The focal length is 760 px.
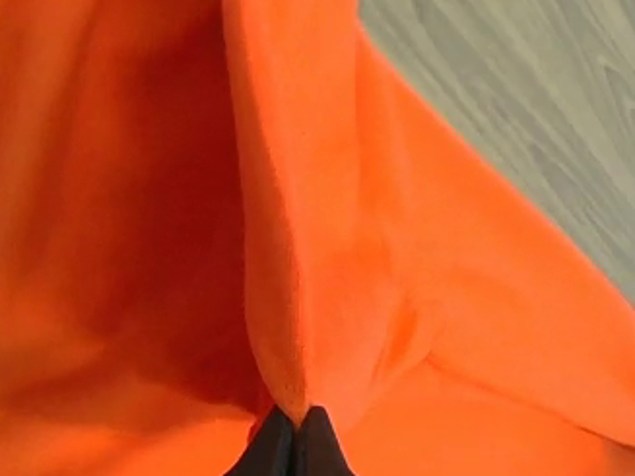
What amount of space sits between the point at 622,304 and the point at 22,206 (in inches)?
14.70

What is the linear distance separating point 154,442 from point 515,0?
0.851 feet

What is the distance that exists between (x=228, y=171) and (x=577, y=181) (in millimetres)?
257

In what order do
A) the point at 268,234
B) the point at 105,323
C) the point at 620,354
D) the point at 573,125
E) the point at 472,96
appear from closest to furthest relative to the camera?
1. the point at 268,234
2. the point at 105,323
3. the point at 472,96
4. the point at 573,125
5. the point at 620,354

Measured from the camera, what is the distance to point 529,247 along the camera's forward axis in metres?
0.370

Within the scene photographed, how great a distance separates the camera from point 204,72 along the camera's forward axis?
0.767 ft

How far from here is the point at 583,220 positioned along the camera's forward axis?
439mm

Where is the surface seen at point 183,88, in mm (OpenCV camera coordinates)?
(-39, -43, 231)

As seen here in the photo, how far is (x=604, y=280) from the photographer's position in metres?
0.439

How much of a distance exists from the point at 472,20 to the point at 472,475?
219 millimetres

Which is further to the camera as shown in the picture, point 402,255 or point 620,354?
point 620,354

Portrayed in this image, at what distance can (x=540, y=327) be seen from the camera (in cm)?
38.7

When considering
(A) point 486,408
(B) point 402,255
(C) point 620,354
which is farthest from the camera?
(C) point 620,354

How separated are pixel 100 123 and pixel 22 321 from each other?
58 mm

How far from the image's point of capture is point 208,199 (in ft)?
0.770

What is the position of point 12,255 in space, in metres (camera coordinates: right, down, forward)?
(-0.079, 0.005, 0.197)

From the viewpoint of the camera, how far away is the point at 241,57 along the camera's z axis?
198 millimetres

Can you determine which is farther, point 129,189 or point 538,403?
point 538,403

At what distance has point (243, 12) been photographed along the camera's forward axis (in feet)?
0.656

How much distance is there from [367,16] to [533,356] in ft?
0.638

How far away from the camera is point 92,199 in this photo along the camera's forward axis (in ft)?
0.701

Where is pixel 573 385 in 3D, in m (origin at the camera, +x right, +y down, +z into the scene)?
(0.147, 0.085, 0.427)

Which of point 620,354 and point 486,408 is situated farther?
point 620,354
